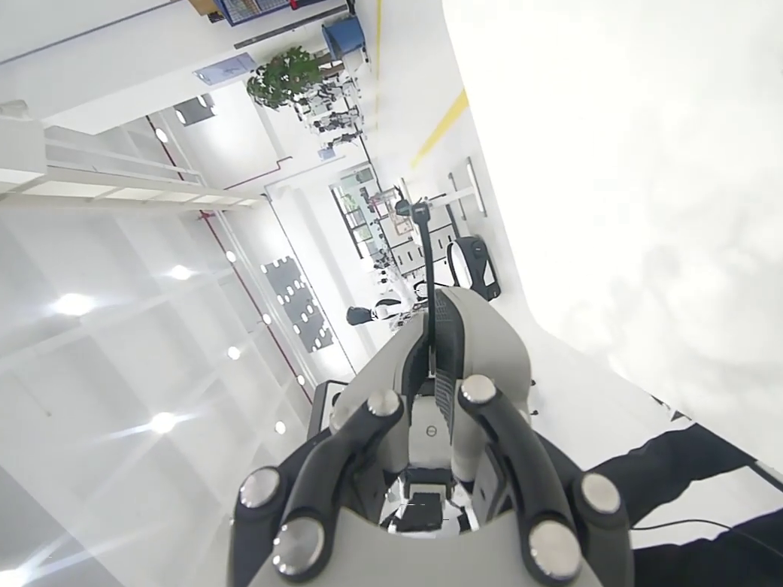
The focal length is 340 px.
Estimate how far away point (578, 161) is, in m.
0.351
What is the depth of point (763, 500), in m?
1.169
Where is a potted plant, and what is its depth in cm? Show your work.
Pixel: (292, 71)
Endpoints: (253, 98), (314, 57)
Apparent size = √((314 − 253)² + (98 − 57)²) = 73 px
Physical size ≈ 102.8 cm
Distance = focal length × physical size / apparent size = 340 × 102.8 / 73 = 478.8 cm
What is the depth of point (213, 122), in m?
5.927
